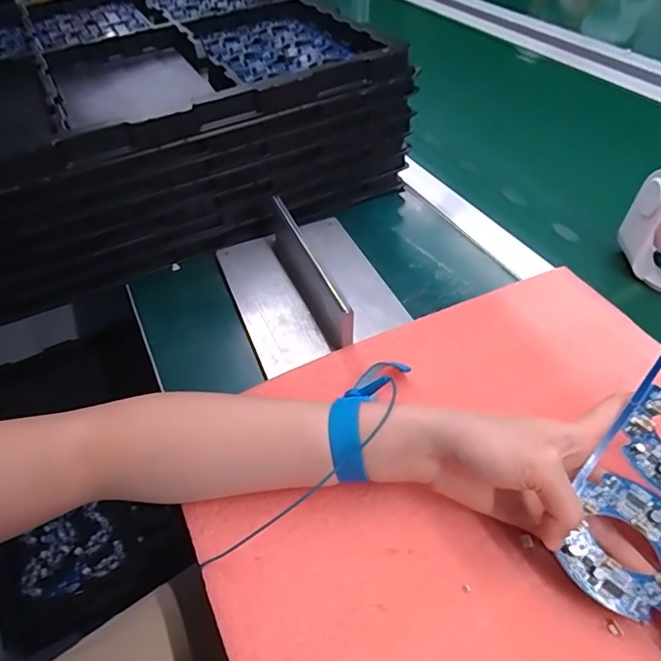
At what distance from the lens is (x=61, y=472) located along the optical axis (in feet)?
0.905

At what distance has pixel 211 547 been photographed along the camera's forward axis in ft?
0.995

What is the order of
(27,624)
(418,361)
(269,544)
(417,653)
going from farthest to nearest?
(27,624) > (418,361) > (269,544) > (417,653)

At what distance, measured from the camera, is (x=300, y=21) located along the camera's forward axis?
24.23 inches

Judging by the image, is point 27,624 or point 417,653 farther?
point 27,624

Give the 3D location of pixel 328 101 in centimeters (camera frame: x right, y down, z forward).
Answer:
(-0.4, -22.4, 47.5)

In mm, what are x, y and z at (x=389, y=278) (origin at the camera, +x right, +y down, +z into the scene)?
(57, -51, 480)

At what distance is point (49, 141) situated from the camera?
39.1 centimetres

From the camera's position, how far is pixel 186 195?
1.532ft

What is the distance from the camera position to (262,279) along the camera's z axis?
0.477 meters

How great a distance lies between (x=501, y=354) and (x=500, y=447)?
0.482 ft

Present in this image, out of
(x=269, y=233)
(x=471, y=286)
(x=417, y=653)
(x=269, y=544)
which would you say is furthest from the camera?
(x=269, y=233)

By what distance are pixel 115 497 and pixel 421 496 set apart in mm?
202

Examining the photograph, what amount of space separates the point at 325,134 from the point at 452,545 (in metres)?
0.396

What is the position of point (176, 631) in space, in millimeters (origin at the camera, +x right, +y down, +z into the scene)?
(-157, 306, 475)

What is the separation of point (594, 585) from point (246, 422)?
217mm

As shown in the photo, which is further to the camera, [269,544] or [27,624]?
[27,624]

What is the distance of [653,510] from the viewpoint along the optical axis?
10.97 inches

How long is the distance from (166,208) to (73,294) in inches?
5.04

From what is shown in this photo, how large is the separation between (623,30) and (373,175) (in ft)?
3.424

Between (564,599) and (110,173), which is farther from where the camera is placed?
(110,173)

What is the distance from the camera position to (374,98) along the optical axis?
0.494m

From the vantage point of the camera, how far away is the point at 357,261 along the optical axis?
1.589 ft
